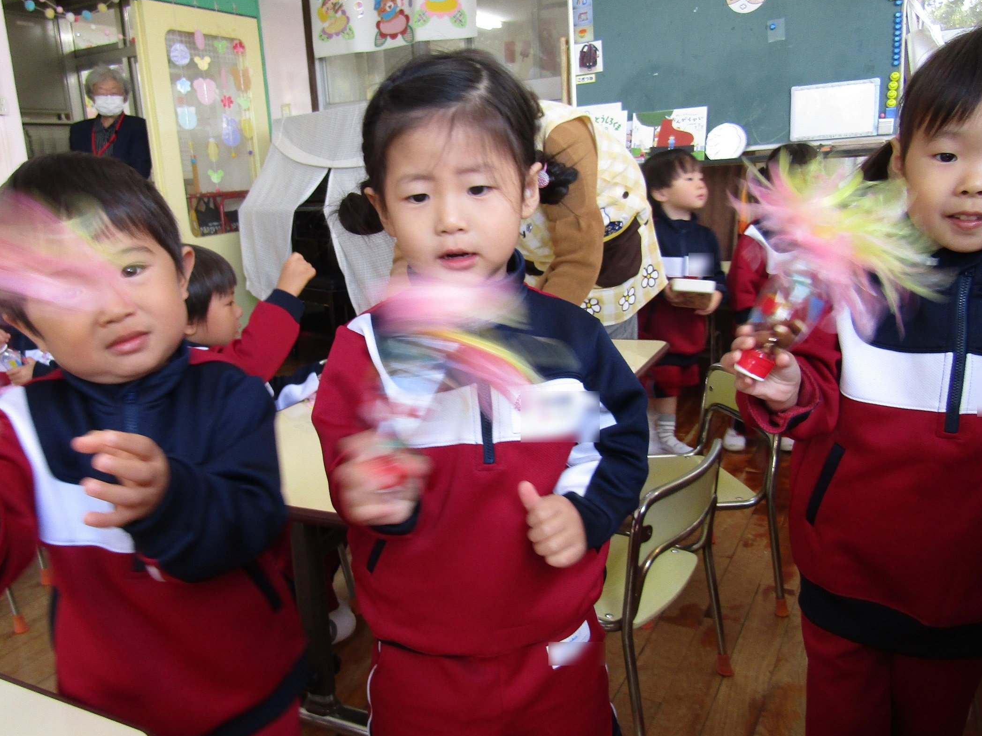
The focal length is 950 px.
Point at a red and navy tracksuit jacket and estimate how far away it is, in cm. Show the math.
Location: (147, 577)
Opposite edges: (27, 385), (264, 726)
Apparent size = √((264 − 27)² + (726 − 385)²) = 415 px
True size ≈ 45.0 cm
Distance from the camera = focal length × true size ÷ apparent size = 950 × 45.0 ÷ 415 = 103.0 cm
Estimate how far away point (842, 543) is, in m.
1.154
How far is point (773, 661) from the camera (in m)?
1.883
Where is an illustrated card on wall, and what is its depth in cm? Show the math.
Location: (669, 130)
Opposite edges: (630, 134), (707, 125)
Apparent size = √((707 − 630)² + (134 − 125)²) = 78 px
True size ≈ 28.7 cm
Distance from the camera = focal length × true size ÷ apparent size = 950 × 28.7 ÷ 78 = 349.6 cm
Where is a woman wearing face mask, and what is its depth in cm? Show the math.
Location: (111, 124)
Opposite edges: (90, 72), (146, 177)
Apparent size = √((146 − 90)² + (177 − 72)²) = 119 px
True size ≈ 48.3 cm
Distance from the camera = focal length × true size ÷ apparent size = 950 × 48.3 ÷ 119 = 385.6 cm
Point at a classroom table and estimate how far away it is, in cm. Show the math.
Location: (330, 532)
Opposite edges: (301, 714), (621, 340)
Apparent size = √((621 − 301)² + (714 − 340)²) = 492 px
True size ≈ 85.5 cm
Distance from the camera = focal length × true size ÷ apparent size = 950 × 85.5 ÷ 492 = 165.1 cm
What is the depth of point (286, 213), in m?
4.161
